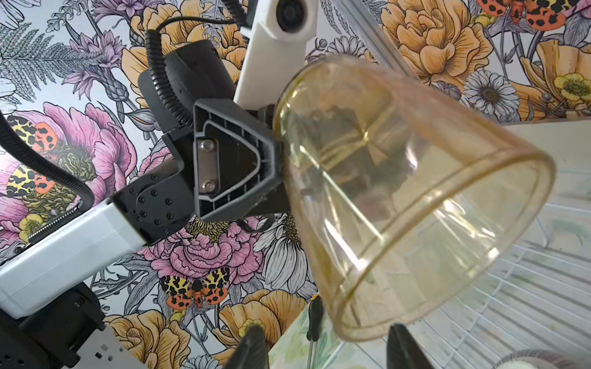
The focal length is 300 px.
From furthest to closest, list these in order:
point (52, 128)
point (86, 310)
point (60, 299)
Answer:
point (52, 128)
point (86, 310)
point (60, 299)

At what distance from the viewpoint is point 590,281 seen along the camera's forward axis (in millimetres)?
292

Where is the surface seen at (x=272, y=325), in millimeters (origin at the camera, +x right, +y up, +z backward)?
(-53, -341, -790)

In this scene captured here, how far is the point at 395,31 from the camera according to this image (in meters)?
0.682

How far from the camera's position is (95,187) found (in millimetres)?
690

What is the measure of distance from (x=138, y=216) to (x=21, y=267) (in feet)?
0.425

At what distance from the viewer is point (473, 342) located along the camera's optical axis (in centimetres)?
35.2

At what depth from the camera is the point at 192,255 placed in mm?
736

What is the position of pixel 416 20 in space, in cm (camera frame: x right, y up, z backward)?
(26.3, 33.1, -60.2)

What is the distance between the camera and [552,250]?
1.125 feet

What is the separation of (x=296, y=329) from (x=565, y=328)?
0.520m

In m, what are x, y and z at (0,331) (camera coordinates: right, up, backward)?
(-0.287, -0.133, -0.328)

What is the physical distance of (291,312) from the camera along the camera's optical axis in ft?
2.607

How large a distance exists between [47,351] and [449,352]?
46.3cm

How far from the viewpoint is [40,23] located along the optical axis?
0.637 meters

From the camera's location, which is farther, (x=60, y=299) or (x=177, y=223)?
(x=60, y=299)

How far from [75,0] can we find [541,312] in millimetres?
933

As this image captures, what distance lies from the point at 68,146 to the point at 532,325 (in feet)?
2.801

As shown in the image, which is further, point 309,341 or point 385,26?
point 385,26

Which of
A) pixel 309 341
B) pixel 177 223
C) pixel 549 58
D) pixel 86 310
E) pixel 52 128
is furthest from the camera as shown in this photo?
pixel 52 128

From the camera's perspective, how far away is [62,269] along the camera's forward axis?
0.312m

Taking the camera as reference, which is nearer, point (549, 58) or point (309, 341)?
point (549, 58)

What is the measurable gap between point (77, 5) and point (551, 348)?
0.938m
